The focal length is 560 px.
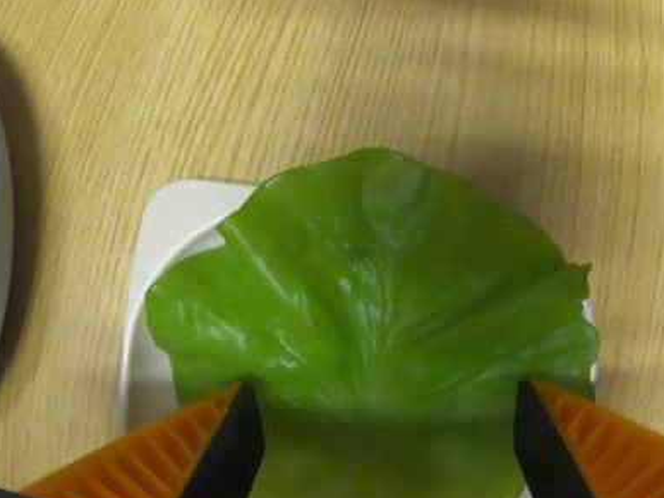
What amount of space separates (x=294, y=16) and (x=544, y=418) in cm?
17.4

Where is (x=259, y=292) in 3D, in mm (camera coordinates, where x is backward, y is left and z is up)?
(-154, 20, -14)

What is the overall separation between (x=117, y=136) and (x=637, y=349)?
200 millimetres

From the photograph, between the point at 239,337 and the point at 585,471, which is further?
the point at 239,337

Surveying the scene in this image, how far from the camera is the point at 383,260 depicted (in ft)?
0.481

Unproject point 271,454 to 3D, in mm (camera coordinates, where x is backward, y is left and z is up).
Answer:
(-154, 18, -69)

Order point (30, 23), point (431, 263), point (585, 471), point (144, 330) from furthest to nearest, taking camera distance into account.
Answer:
point (30, 23) → point (144, 330) → point (431, 263) → point (585, 471)

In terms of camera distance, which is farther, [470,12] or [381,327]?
[470,12]

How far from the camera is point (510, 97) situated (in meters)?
0.182

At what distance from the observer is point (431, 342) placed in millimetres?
146

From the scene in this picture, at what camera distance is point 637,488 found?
8.9 centimetres

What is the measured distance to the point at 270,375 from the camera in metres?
0.154

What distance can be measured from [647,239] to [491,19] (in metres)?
0.109

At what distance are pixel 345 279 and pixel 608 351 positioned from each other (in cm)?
9.5

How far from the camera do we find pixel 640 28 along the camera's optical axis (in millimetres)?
182

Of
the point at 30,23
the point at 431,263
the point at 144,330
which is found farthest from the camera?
the point at 30,23

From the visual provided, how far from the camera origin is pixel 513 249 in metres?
0.146

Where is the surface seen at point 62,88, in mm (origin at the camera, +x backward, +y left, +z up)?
(-194, 107, 67)

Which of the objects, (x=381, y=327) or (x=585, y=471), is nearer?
(x=585, y=471)

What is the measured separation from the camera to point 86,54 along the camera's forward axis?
0.195 meters

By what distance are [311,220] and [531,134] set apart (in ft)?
0.283

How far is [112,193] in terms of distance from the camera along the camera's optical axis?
0.187 m

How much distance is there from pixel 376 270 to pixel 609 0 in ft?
0.520
